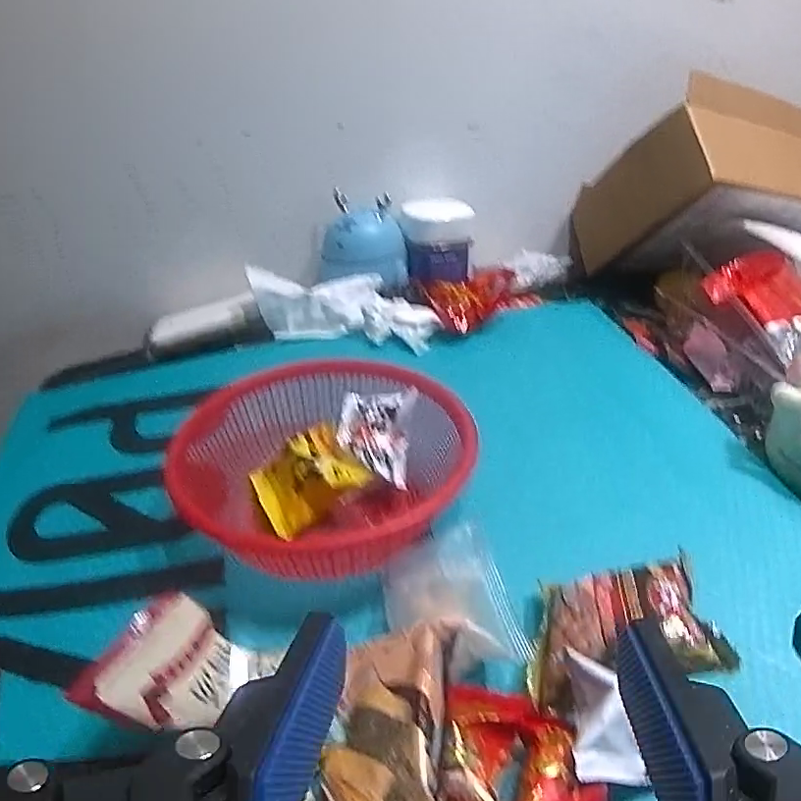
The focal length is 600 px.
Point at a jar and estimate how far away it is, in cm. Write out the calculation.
Location: (440, 241)
Opposite edges: (405, 242), (472, 242)
Apparent size = 472 − 405 = 67 px
Real size ≈ 6.7 cm
Depth = focal length × real size ÷ apparent size = 600 × 6.7 ÷ 67 = 60.0 cm
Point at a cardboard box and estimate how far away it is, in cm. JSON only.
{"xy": [715, 173], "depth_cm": 44.6}
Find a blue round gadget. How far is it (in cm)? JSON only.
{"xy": [361, 251], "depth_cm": 53.0}
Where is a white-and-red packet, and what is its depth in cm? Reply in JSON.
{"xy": [381, 428], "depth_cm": 37.6}
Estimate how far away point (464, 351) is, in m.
0.525
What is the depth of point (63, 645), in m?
0.272
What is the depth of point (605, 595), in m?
0.264
